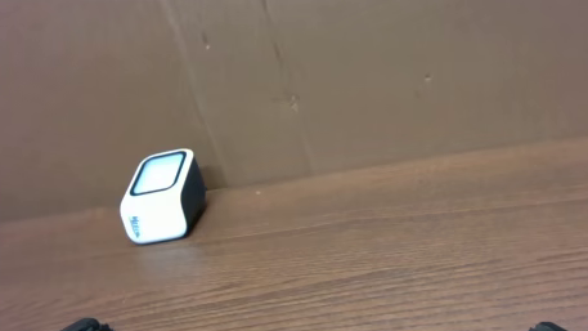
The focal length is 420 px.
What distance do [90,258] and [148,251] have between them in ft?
0.319

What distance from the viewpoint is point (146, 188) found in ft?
1.945

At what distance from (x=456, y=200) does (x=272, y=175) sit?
0.305m

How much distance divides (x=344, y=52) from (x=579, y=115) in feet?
1.075

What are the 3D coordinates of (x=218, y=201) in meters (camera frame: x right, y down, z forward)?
(-0.117, 0.057, 0.664)

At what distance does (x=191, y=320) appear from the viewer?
40.9cm

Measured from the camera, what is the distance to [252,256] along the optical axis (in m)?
0.486

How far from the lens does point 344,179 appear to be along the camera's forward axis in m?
0.615

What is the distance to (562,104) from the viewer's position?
20.89 inches

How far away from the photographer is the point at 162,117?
68.7cm

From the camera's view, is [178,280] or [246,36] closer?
[178,280]

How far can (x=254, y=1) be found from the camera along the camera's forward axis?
57.5 centimetres

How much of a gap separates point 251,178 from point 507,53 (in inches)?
16.45

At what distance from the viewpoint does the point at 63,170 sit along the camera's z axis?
78.5 centimetres

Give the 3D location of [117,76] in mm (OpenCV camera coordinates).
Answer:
(-270, -136, 675)

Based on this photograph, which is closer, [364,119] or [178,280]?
[178,280]

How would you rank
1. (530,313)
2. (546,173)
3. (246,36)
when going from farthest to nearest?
(246,36)
(546,173)
(530,313)

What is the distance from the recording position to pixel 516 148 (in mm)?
554

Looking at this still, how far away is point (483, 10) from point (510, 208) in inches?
9.85

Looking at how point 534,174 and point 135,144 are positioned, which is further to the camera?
point 135,144

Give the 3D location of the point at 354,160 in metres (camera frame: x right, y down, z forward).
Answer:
(0.094, -0.007, 0.636)

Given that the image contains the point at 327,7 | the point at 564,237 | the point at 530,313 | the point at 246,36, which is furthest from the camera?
the point at 246,36

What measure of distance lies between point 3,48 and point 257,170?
0.446 metres
